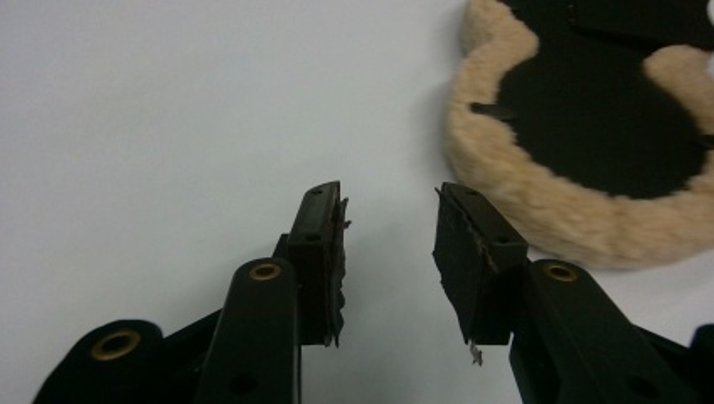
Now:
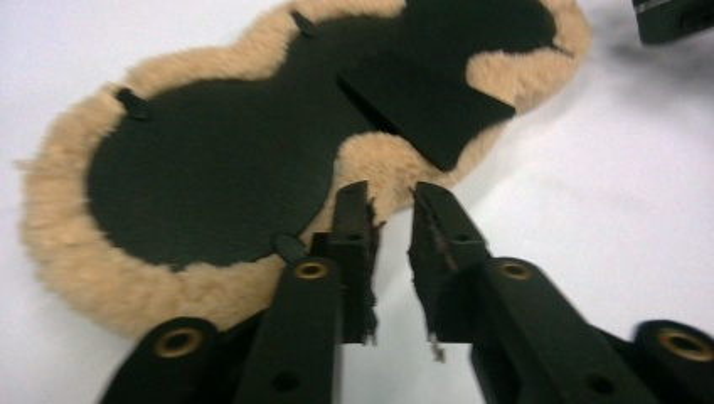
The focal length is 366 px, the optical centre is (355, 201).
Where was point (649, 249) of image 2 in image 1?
out of view
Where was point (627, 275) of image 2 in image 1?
out of view
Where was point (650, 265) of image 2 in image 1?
out of view
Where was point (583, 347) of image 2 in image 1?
on the gripper
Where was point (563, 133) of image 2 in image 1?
out of view
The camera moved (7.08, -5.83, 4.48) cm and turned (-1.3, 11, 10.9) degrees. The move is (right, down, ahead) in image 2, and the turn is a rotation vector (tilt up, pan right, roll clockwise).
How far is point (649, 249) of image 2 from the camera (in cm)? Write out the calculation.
Same point in image 1: out of view, so can't triangulate
Depth ≈ 15.9 cm
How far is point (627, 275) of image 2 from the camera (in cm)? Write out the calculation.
Same point in image 1: out of view, so can't triangulate
Depth ≈ 15.2 cm
